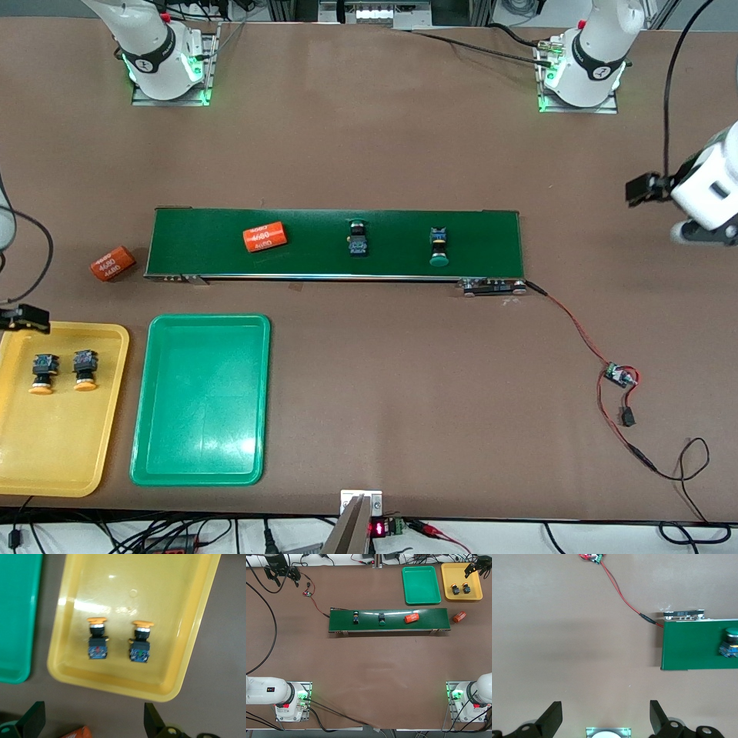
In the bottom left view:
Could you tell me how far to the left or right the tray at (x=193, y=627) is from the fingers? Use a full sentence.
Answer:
The lateral shift required before the jaws line up with the tray at (x=193, y=627) is 17.6 centimetres right.
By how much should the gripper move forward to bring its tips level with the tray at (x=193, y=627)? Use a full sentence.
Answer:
Along where the gripper points, the separation between its tips and the tray at (x=193, y=627) is 16.3 centimetres.
